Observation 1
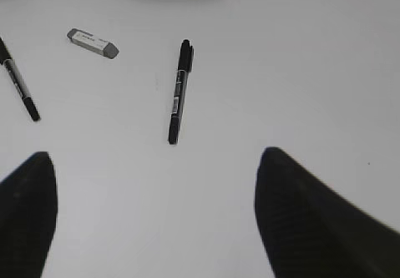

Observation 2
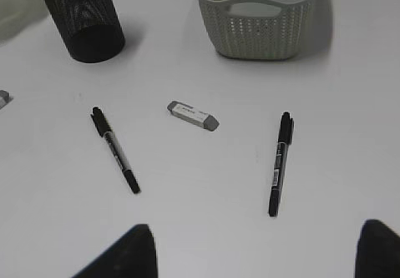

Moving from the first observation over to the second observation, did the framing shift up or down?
up
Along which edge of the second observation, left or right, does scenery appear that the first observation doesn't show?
left
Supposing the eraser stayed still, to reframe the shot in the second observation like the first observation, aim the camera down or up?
down
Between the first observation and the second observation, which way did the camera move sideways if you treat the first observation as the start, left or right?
left
